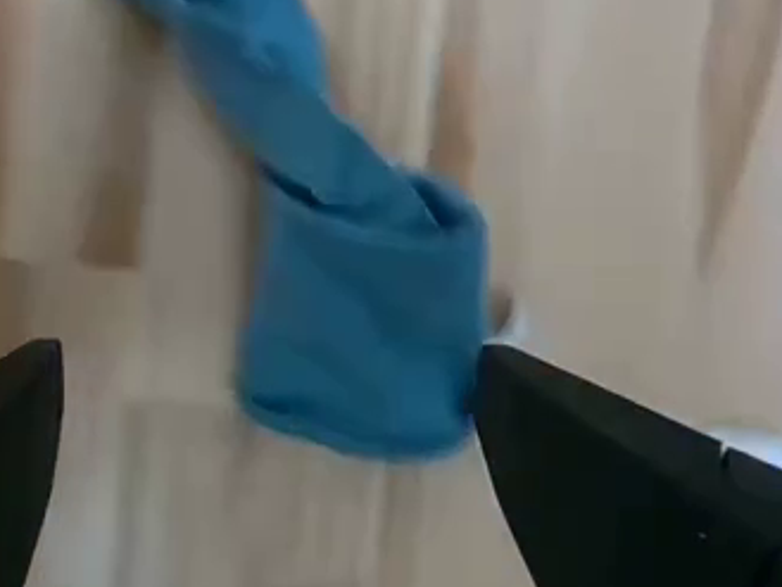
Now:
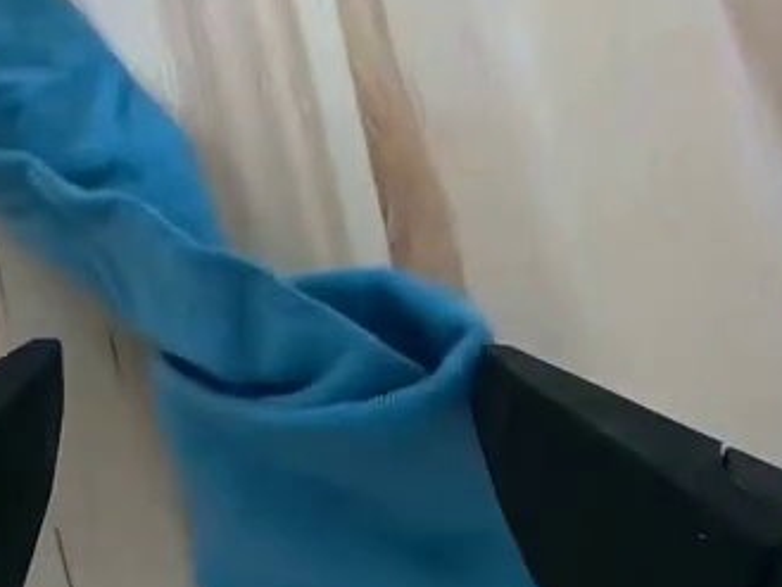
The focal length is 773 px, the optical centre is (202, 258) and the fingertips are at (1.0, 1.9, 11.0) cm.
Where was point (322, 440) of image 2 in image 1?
[372, 254]
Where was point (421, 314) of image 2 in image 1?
[444, 200]
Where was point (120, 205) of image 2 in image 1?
[285, 73]
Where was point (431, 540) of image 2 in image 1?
[414, 343]
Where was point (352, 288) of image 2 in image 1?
[406, 173]
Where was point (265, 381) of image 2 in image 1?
[345, 208]
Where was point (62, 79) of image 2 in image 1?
out of view
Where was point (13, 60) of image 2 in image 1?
out of view
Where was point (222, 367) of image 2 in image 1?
[322, 191]
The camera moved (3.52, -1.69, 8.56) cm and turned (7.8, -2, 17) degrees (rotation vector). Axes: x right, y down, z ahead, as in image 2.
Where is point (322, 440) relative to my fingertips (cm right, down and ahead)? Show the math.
Match in image 1: (372, 254)
Lens distortion: small
Corrected for the turn = (372, 254) rotated by (-7.8, 2, -17) degrees = (408, 304)
Disparity in y = 304 - 440 = -136 px
Pixels from centre = 304 - 258 = 46 px
Depth = (focal length * move down - pixels from centre * move ahead) / disparity = (773 * (-1.69) - 46 * 8.56) / (-136) = (-1306.37 - 393.76) / (-136) = -1700.13 / (-136) = 12.5 cm
Right of the camera = (x - centre x) * depth / focal length = (322 - 202) * 12.5 / 773 = 1.9 cm
Down from the camera = (y - centre y) * depth / focal length = (440 - 258) * 12.5 / 773 = 2.9 cm
Offset = (right, down, depth) - fingertips = (1.9, 2.9, 12.5) - (1.0, 1.9, 11.0) = (0.9, 1.0, 1.5) cm
Between the fingers? maybe
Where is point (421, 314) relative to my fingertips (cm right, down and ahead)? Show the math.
Match in image 1: (444, 200)
Lens distortion: small
Corrected for the turn = (444, 200) rotated by (-7.8, 2, -17) degrees = (459, 231)
Disparity in y = 231 - 314 = -83 px
Pixels from centre = 231 - 258 = -27 px
Depth = (focal length * move down - pixels from centre * move ahead) / disparity = (773 * (-1.69) - (-27) * 8.56) / (-83) = (-1306.37 - (-231.12)) / (-83) = -1075.25 / (-83) = 13.0 cm
Right of the camera = (x - centre x) * depth / focal length = (421 - 202) * 13.0 / 773 = 3.7 cm
Down from the camera = (y - centre y) * depth / focal length = (314 - 258) * 13.0 / 773 = 0.9 cm
Offset = (right, down, depth) - fingertips = (3.7, 0.9, 13.0) - (1.0, 1.9, 11.0) = (2.7, -1.0, 2.0) cm
Between the fingers? no
